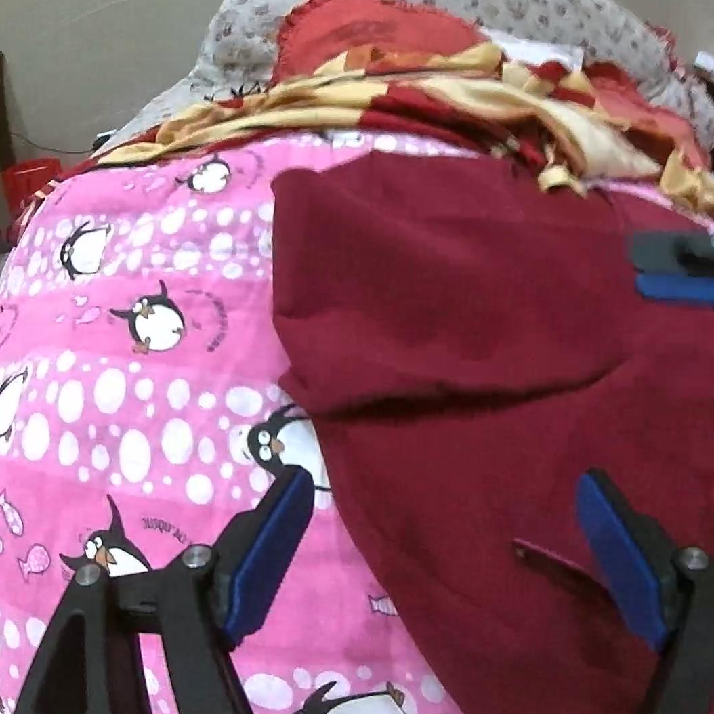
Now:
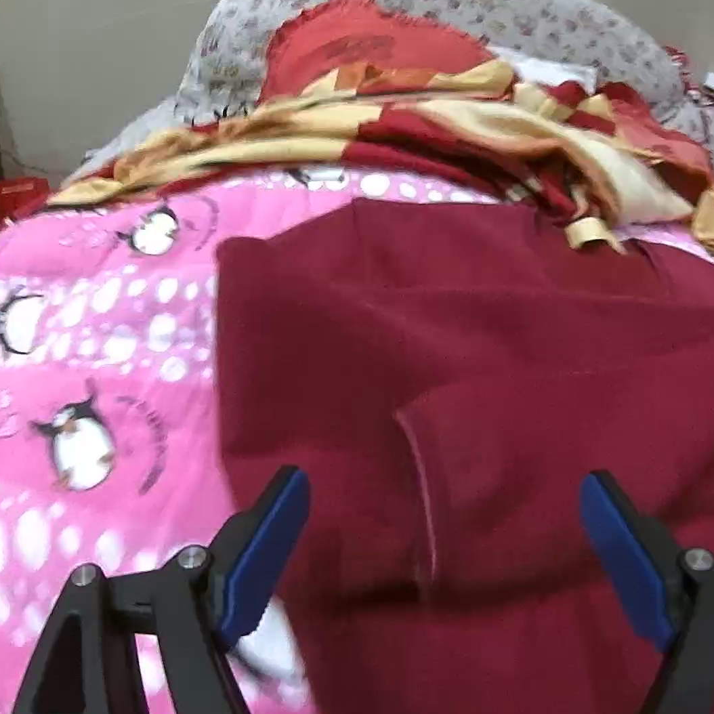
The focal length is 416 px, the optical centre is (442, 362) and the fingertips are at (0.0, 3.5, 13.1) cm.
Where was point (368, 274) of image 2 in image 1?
[383, 201]
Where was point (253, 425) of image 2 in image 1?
[302, 294]
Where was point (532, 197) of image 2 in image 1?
[511, 153]
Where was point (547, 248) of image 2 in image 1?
[522, 190]
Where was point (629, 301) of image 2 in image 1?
[584, 227]
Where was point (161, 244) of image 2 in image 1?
[217, 185]
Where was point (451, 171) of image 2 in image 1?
[446, 134]
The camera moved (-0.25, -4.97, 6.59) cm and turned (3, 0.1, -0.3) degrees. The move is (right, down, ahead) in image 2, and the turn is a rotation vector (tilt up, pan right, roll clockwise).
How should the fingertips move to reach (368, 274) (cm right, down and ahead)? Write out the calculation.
In image 1: (383, 201)
Lens distortion: too large to triangulate
Depth by eye ≈ 19.7 cm
Right of the camera ≈ -3.6 cm
Down from the camera ≈ -4.3 cm
Offset = (right, down, depth) - fingertips = (-3.6, -4.3, 19.7) - (0.0, 3.5, 13.1) = (-3.6, -7.8, 6.6) cm
If I closed now, would that point be between the fingertips? no
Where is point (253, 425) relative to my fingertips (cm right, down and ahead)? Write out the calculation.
In image 1: (302, 294)
Lens distortion: too large to triangulate
Depth by eye ≈ 14.6 cm
Right of the camera ≈ -7.2 cm
Down from the camera ≈ 2.4 cm
Offset = (right, down, depth) - fingertips = (-7.2, 2.4, 14.6) - (0.0, 3.5, 13.1) = (-7.2, -1.1, 1.5) cm
If I closed now, would that point be between the fingertips? no
